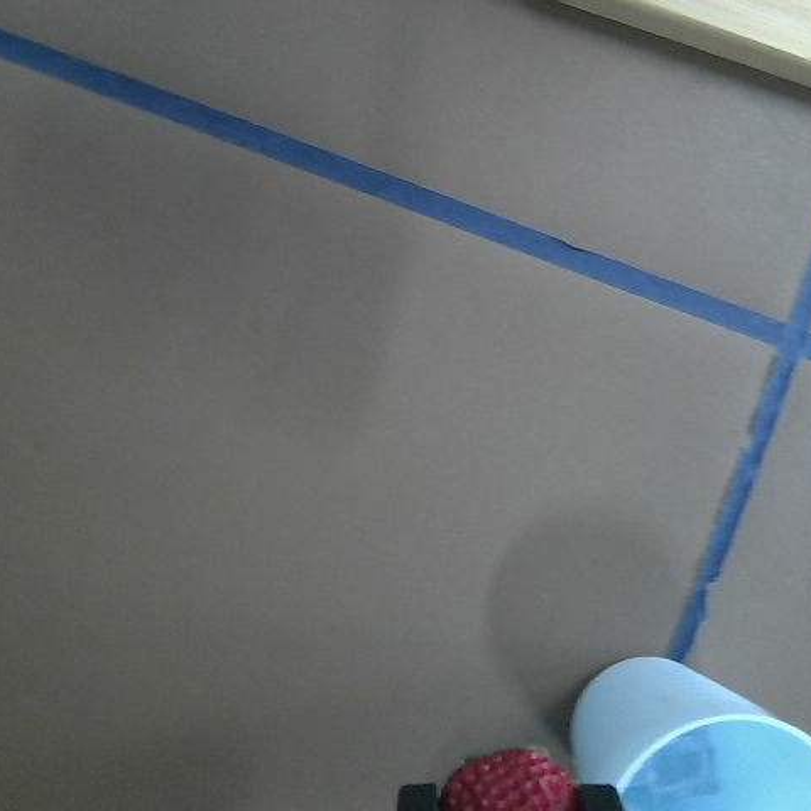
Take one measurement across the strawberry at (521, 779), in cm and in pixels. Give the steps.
Physical size: about 2.4 cm
Edges: (448, 779), (571, 779)
Size in pixels = 571 - 448 = 123 px
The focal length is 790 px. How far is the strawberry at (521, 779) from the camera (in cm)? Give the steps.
Depth = focal length * physical size / size in pixels = 790 * 2.4 / 123 = 15.4 cm
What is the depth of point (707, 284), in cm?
30.8
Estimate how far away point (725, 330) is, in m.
0.309
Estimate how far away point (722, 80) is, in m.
0.306
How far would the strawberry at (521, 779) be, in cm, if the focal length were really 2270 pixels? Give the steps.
Depth = focal length * physical size / size in pixels = 2270 * 2.4 / 123 = 44.3 cm
